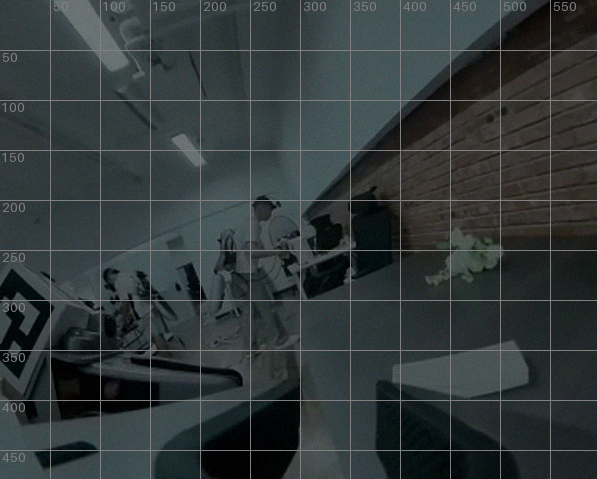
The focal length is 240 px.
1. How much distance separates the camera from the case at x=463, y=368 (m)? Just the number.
0.22
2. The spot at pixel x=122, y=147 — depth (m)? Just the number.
3.34
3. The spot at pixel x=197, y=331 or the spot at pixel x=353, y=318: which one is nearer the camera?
spot at pixel x=353, y=318
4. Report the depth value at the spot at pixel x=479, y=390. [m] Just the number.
0.19
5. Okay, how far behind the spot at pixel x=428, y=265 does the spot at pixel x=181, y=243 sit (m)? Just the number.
4.04
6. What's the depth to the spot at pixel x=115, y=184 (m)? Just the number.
4.41
